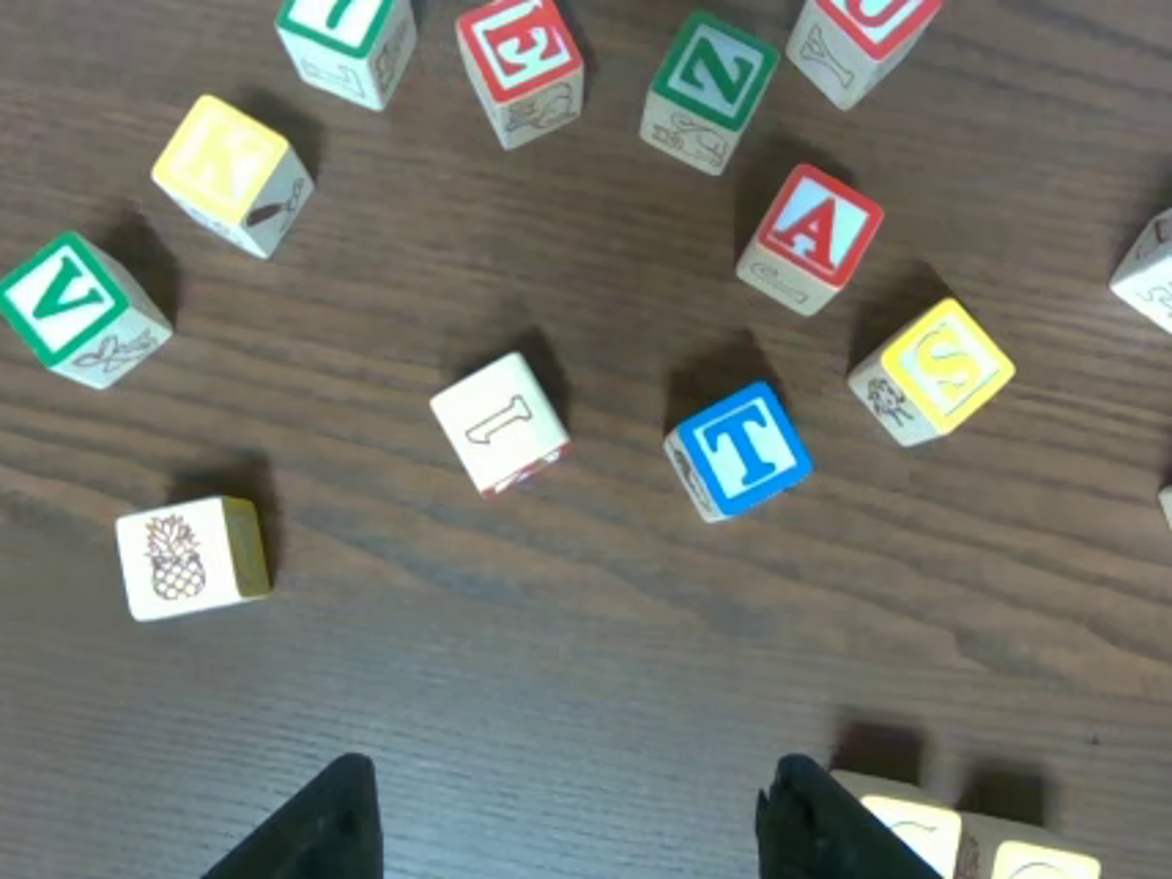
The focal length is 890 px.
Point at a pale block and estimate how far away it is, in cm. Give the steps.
Position in the image: (494, 412)
Endpoints: (473, 376), (531, 476)
Size in pixels = sqrt((531 - 473)^2 + (476 - 376)^2) = 116 px
True size: about 3.3 cm
Depth = focal length * true size / size in pixels = 890 * 3.3 / 116 = 25.3 cm
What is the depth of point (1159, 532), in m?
0.285
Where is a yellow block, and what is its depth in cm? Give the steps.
Position in the image: (220, 160)
Endpoints: (192, 204), (247, 116)
Size in pixels = sqrt((247 - 192)^2 + (204 - 116)^2) = 104 px
True size: about 3.0 cm
Depth = focal length * true size / size in pixels = 890 * 3.0 / 104 = 25.7 cm
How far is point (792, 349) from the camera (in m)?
0.287
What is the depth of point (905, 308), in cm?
28.9
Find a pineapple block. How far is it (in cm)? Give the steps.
Position in the image: (190, 543)
Endpoints: (182, 506), (202, 608)
Size in pixels = sqrt((202 - 182)^2 + (608 - 506)^2) = 104 px
True size: about 2.9 cm
Depth = focal length * true size / size in pixels = 890 * 2.9 / 104 = 24.8 cm
